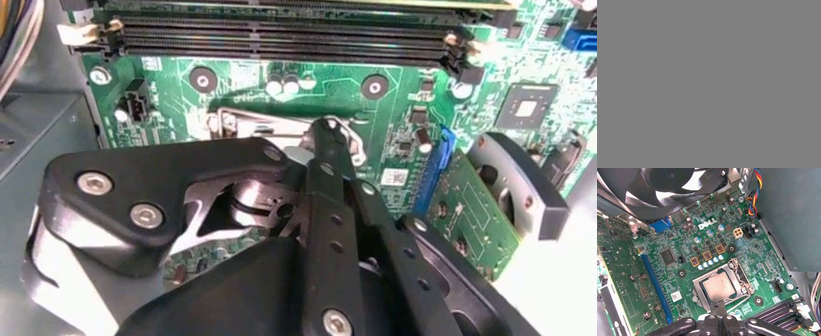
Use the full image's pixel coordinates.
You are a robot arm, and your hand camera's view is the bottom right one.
Is the spot at pixel x=738, y=303 farther from the camera than the spot at pixel x=639, y=213, or is it the other way around? Answer in a sentence.
=> Out of the spot at pixel x=738, y=303 and the spot at pixel x=639, y=213, the one further from the camera is the spot at pixel x=738, y=303.
From this vantage point, how far off is the cpu at x=718, y=287? Answer in centimeters. Answer in a sentence.
=> The cpu at x=718, y=287 appears at a camera distance of 17.7 centimeters.
At what distance from the camera does the spot at pixel x=642, y=237 appear? Answer in centimeters. Answer in a sentence.
=> Looking through the camera, the spot at pixel x=642, y=237 is about 19.9 centimeters away.
